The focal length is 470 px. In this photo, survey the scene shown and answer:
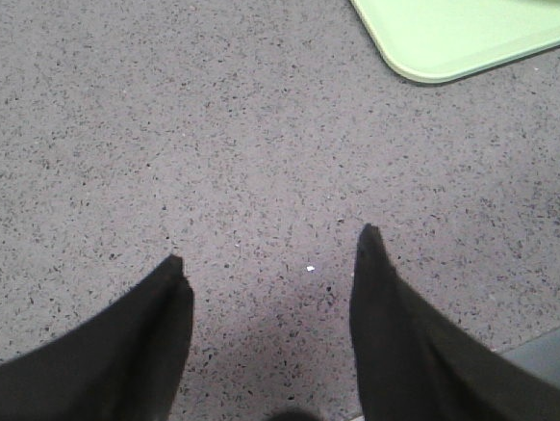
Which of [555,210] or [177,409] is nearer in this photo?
[177,409]

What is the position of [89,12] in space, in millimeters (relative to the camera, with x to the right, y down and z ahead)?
(-145, -152, 356)

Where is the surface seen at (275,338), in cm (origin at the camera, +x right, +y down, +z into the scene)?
(-0.2, 6.8, 25.7)

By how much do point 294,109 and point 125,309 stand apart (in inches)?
9.57

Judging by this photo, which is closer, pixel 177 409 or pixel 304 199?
pixel 177 409

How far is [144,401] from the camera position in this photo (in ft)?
0.294

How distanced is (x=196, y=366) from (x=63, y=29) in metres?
0.266

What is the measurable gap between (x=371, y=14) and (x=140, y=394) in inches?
12.59

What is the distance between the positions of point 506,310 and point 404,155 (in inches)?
4.14

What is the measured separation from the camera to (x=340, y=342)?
0.838ft

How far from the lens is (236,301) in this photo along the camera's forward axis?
266 millimetres

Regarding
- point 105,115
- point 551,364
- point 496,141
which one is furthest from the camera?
point 105,115

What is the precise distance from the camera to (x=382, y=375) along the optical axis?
101 millimetres

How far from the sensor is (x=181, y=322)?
11.1 centimetres

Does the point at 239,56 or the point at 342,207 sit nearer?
the point at 342,207

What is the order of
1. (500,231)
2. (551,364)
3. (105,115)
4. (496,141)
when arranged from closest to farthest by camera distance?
(551,364) < (500,231) < (496,141) < (105,115)

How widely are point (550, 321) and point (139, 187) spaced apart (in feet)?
0.807

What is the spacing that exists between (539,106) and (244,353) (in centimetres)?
24.2

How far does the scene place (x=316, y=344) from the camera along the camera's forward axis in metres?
0.255

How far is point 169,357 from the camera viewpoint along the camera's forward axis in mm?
103

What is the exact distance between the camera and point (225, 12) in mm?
351

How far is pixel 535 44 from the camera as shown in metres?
0.319

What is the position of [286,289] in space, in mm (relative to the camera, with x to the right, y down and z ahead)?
(4, 44, 268)
